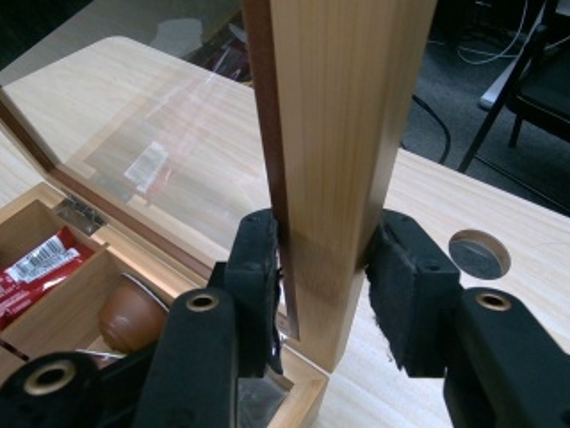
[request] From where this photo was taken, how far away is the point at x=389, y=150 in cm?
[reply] 6.9 cm, roughly.
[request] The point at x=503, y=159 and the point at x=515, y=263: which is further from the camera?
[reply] The farther one is the point at x=503, y=159.
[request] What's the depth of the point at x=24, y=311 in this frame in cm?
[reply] Roughly 21.6 cm from the viewpoint.
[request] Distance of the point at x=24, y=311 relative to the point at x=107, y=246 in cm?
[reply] About 5.5 cm, straight-line.
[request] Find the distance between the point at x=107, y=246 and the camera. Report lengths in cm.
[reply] Somewhere near 23.3 cm.
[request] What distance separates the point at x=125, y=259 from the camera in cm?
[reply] I'd say 22.7 cm.
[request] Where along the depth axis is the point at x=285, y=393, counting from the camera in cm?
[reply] The point at x=285, y=393 sits about 18.5 cm away.
